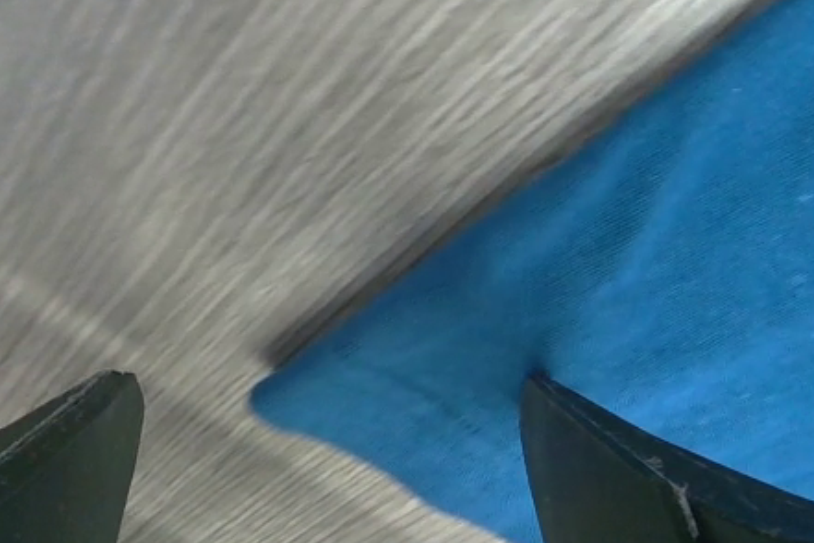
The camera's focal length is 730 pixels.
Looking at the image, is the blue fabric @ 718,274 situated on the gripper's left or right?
Right!
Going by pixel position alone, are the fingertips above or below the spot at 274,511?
Above
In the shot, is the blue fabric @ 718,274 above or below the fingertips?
Above
